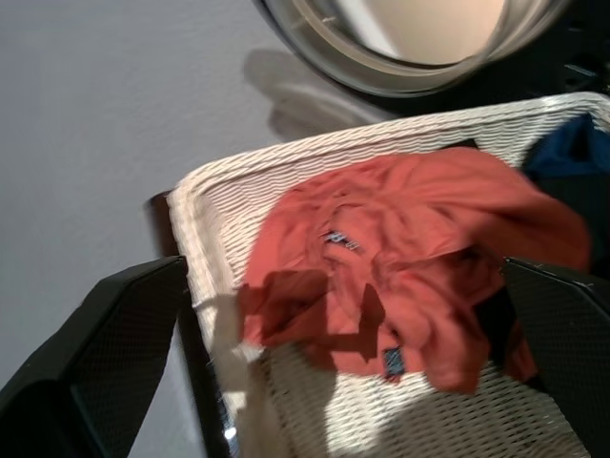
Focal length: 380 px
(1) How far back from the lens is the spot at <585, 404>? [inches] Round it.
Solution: I'd say 3 inches.
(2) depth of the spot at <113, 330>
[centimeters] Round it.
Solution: Close to 7 centimeters.
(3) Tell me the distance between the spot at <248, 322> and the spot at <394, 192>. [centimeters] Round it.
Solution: Just about 13 centimeters.
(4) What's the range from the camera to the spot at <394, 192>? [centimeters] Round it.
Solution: Roughly 26 centimeters from the viewpoint.
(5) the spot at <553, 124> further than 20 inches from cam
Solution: no
